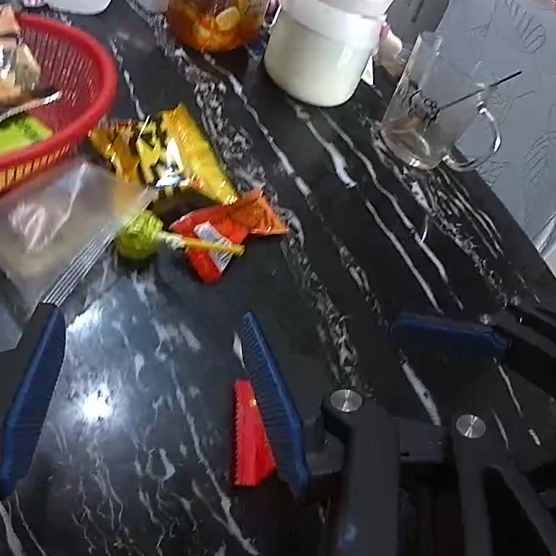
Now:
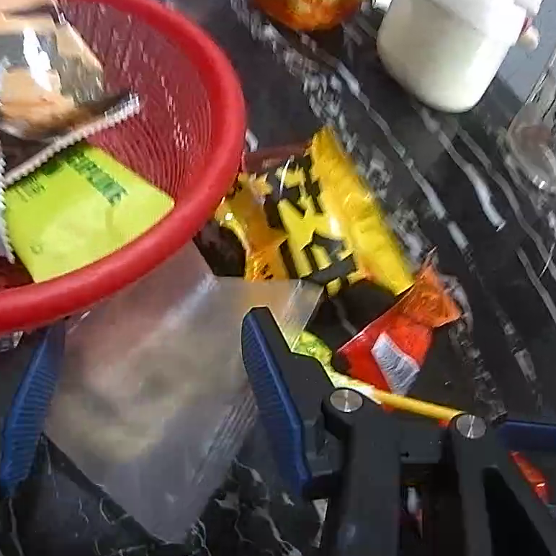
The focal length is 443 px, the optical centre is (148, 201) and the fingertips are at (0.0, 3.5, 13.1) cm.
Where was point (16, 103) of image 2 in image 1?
out of view
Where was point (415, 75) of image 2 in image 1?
[287, 78]
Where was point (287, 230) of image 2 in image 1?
[140, 156]
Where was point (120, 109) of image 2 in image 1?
[49, 96]
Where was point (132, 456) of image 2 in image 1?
[35, 277]
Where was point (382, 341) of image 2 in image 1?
[205, 226]
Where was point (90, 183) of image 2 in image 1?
[24, 135]
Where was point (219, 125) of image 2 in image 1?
[96, 95]
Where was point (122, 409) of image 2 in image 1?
[27, 241]
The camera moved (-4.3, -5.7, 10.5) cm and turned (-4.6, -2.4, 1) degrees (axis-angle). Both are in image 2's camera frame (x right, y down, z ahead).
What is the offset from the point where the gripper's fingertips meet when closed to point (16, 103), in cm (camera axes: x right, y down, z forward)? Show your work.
In image 1: out of view, so can't triangulate
Depth ≈ 15.4 cm
Right of the camera ≈ -4.8 cm
Down from the camera ≈ -3.6 cm
From the fingertips = (right, down, depth) - fingertips = (-4.8, -3.6, 15.4) - (0.0, 3.5, 13.1) = (-4.8, -7.1, 2.3) cm
Between the fingers? no
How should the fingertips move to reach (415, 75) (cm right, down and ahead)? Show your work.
In image 1: (287, 78)
Lens distortion: too large to triangulate
Depth ≈ 25.8 cm
Right of the camera ≈ 18.5 cm
Down from the camera ≈ -8.8 cm
From the fingertips = (right, down, depth) - fingertips = (18.5, -8.8, 25.8) - (0.0, 3.5, 13.1) = (18.5, -12.3, 12.7) cm
Between the fingers? no
